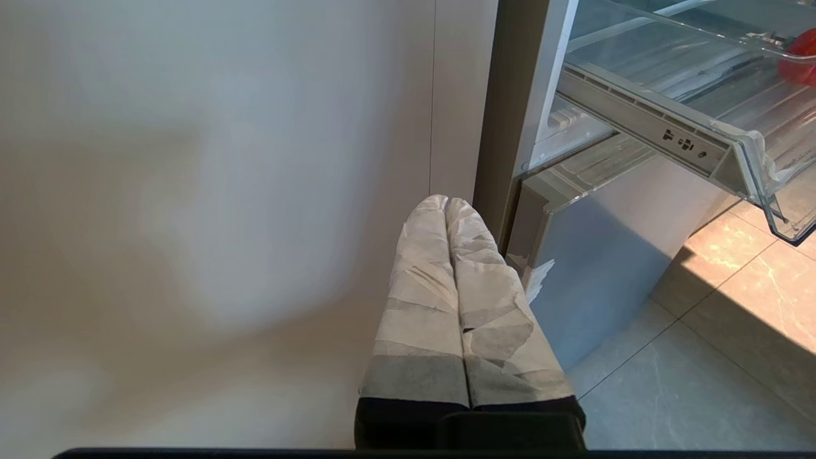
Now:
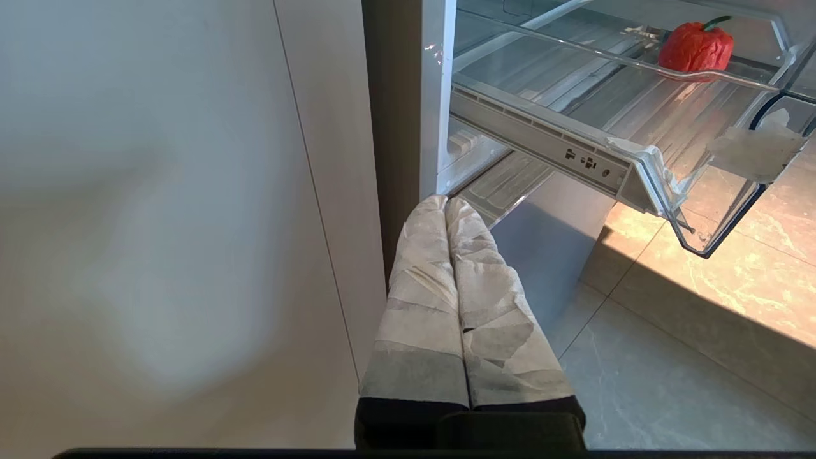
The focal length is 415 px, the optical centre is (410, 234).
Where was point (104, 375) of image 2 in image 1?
[258, 246]
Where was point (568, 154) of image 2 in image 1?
[667, 135]
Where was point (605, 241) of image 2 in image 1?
[685, 263]
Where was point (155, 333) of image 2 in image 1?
[297, 223]
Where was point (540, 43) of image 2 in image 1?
[654, 38]
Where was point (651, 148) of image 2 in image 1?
[754, 132]
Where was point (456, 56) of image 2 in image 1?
[572, 37]
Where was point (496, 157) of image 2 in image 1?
[592, 140]
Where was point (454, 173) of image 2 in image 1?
[550, 146]
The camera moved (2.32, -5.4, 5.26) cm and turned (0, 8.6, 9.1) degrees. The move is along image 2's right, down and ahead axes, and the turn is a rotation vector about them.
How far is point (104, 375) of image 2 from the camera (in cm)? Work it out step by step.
Same point in image 1: (258, 246)
Lens distortion: small
With the camera's turn undone = (258, 246) rotated by (0, -8.6, -9.1) degrees = (187, 278)
Disparity in y = 278 - 375 = -97 px
Pixels from centre = 278 - 234 = 44 px
Depth = (focal length · move down - pixels from centre · move ahead) / disparity = (415 · (-5.4) - 44 · 5.26) / (-97) = (-2241 - 231.44) / (-97) = -2472.44 / (-97) = 25.5 cm
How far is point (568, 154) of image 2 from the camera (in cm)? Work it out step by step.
Same point in image 1: (667, 135)
Lens distortion: small
With the camera's turn undone = (667, 135) rotated by (0, -8.6, -9.1) degrees = (571, 110)
Disparity in y = 110 - 154 = -44 px
Pixels from centre = 110 - 234 = -124 px
Depth = (focal length · move down - pixels from centre · move ahead) / disparity = (415 · (-5.4) - (-124) · 5.26) / (-44) = (-2241 - (-652.24)) / (-44) = -1588.76 / (-44) = 36.1 cm
